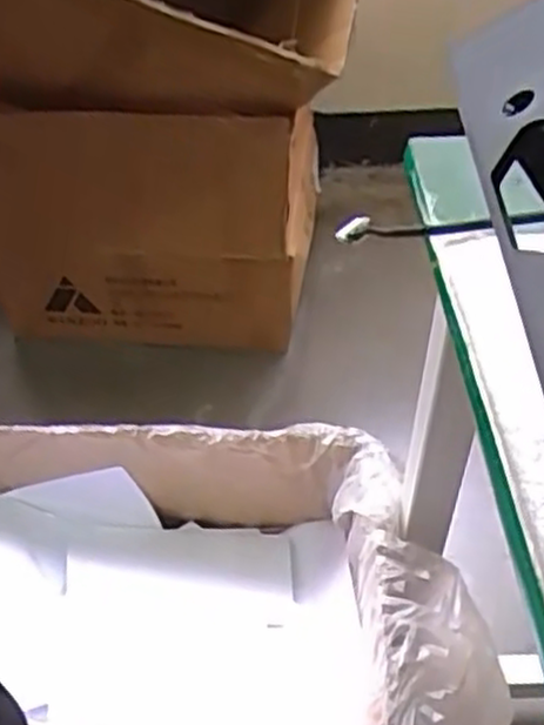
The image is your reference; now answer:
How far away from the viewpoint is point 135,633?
0.902 m

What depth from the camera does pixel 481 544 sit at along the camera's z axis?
50.78 inches

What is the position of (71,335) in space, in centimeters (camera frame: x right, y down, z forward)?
(-36.6, -4.8, 156.1)

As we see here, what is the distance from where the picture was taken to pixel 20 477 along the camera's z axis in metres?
0.935

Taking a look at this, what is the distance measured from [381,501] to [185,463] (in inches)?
8.62

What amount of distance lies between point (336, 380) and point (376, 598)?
0.996m

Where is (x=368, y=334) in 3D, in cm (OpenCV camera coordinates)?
(18.4, -5.1, 168.0)

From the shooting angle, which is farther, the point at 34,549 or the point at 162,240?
the point at 162,240

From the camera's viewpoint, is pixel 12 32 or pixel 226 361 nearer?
pixel 12 32

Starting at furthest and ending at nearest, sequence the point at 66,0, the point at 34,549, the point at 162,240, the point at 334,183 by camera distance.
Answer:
the point at 334,183, the point at 162,240, the point at 66,0, the point at 34,549

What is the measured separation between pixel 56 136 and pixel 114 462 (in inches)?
25.87

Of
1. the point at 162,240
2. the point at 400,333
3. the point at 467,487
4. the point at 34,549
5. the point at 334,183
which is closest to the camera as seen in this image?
the point at 34,549

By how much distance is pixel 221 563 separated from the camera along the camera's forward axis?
95.6 centimetres

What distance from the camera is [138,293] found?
1506 millimetres

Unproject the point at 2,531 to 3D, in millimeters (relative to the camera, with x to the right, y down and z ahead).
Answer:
(-301, 189, 932)

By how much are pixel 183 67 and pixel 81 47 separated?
0.138m

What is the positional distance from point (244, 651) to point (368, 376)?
2.928ft

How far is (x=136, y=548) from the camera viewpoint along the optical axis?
959 mm

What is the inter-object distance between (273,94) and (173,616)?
0.731 meters

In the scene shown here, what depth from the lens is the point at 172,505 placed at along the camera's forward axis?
962mm

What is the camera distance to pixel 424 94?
68.55 inches

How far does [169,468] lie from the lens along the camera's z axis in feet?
2.986

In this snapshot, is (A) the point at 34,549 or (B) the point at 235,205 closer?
(A) the point at 34,549
